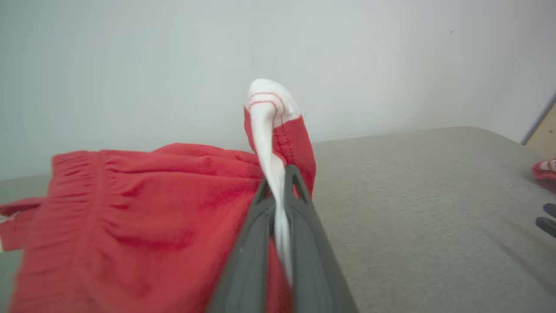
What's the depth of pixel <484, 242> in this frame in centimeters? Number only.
22.5
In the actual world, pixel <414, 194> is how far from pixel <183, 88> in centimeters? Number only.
41.1
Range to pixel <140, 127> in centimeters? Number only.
38.7
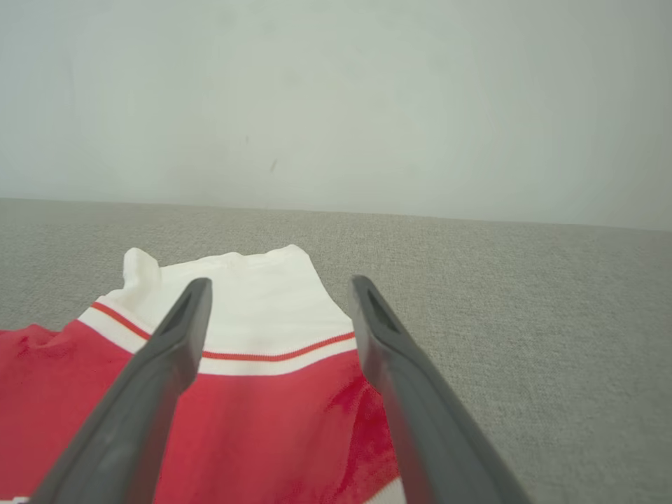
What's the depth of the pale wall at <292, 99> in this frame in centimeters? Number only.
42.5
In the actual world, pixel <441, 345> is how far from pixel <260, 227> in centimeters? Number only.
18.4
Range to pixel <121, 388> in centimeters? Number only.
6.3
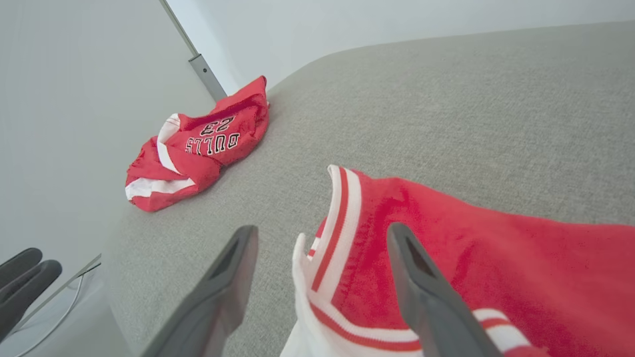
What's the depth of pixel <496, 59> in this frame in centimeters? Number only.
29.0
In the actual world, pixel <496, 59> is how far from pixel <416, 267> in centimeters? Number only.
27.4
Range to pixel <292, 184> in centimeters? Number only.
27.4
